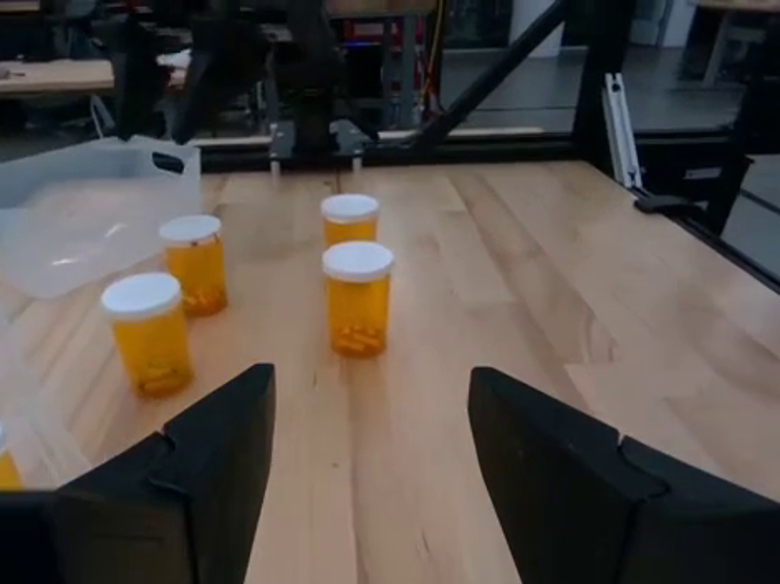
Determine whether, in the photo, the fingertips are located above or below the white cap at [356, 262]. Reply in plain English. The fingertips appear below the white cap at [356, 262] in the photo.
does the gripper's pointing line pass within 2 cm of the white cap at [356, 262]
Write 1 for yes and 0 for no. 0
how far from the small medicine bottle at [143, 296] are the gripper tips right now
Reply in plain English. Straight-line range from the fingertips to the small medicine bottle at [143, 296]: 22.9 cm.
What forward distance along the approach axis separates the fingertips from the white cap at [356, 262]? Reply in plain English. The remaining forward travel before the fingers are even with the white cap at [356, 262] is 22.4 cm.
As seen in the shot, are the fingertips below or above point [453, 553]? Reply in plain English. In the shot, the fingertips are above point [453, 553].
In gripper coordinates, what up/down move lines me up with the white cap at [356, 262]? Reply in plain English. In the gripper frame, the vertical correction needed to align with the white cap at [356, 262] is 3.4 cm down.
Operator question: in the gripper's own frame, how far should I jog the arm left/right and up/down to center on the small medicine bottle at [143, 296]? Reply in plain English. Aligning the claw with the small medicine bottle at [143, 296] in the gripper's own frame takes 11.9 cm left and 4.5 cm down.
